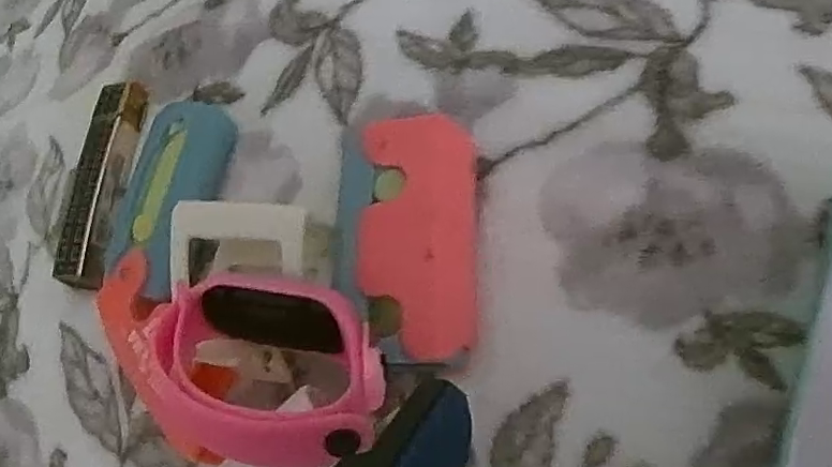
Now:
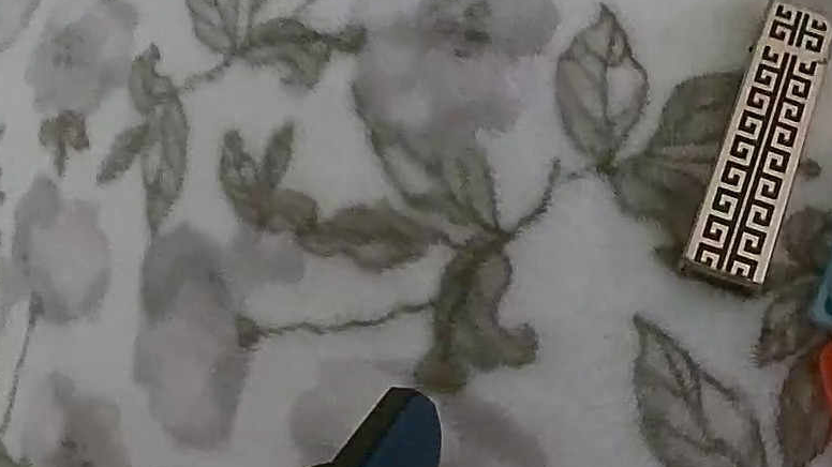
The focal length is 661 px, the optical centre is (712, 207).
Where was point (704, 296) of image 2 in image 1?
[81, 296]
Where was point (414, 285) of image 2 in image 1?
out of view
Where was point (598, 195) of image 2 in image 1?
[45, 255]
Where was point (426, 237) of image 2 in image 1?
out of view
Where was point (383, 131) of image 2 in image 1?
out of view
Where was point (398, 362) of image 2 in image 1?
out of view
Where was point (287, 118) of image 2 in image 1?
out of view
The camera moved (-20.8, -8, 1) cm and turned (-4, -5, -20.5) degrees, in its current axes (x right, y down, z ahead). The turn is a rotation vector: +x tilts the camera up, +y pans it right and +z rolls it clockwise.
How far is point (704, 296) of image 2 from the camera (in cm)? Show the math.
Match in image 1: (81, 296)
Lens distortion: too large to triangulate
Depth by eye ≈ 16.4 cm
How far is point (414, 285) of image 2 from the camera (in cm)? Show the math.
Match in image 1: out of view, so can't triangulate
Depth by eye ≈ 15.4 cm
